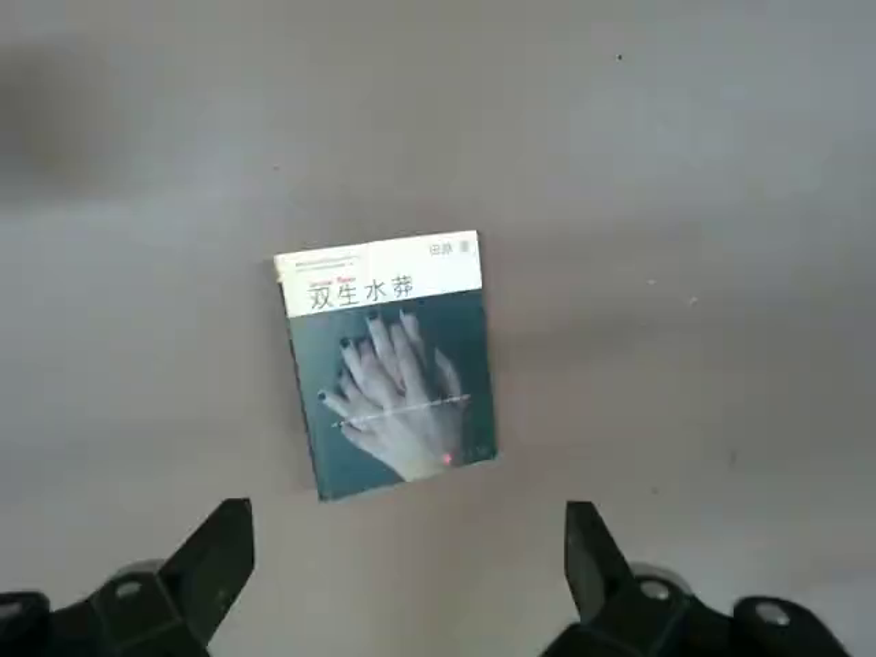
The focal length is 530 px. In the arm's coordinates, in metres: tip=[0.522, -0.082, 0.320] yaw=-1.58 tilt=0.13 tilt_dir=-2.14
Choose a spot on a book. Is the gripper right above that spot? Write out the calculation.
Book: at (390, 362)
Spot straight below the gripper: (397, 328)
Gap right in the image ≈ -0.006 m
Gap up in the image ≈ -0.028 m
Image right, in the arm's axes = (cos(yaw), sin(yaw)) = (cos(-1.58), sin(-1.58)) = (-0.009, -1.000)
Image up, in the arm's axes = (-sin(yaw), cos(yaw)) = (1.000, -0.009)
Move = gap right * image right + gap up * image up = -0.006 * (-0.009, -1.000) + (-0.028) * (1.000, -0.009) = (-0.028, 0.006) m
New position = tip + move = (0.522, -0.082) + (-0.028, 0.006) = (0.494, -0.076) m
Distance to move = sqrt((-0.028)^2 + 0.006^2) = 0.029 m
Lined up (within 0.02 m)? 0.029 >= 0.02, so no
